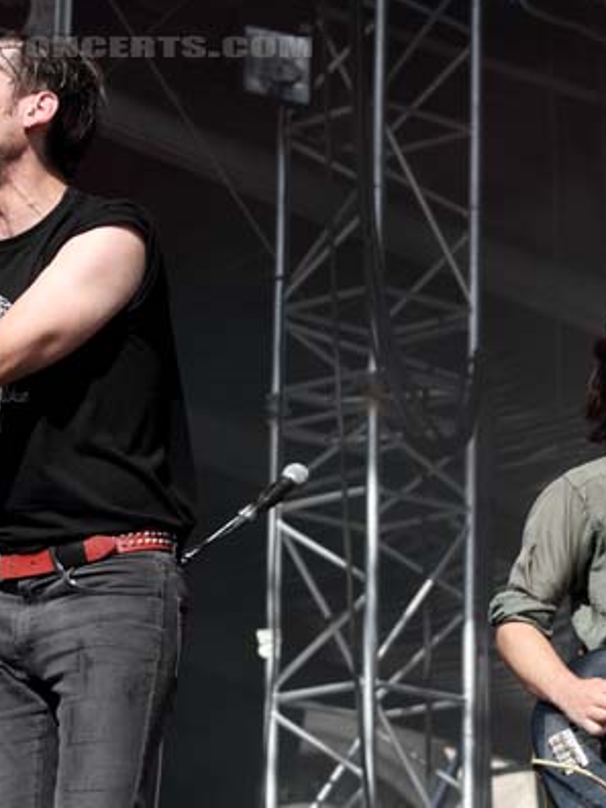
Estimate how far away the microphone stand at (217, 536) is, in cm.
658.4
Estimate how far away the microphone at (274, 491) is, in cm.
666.8
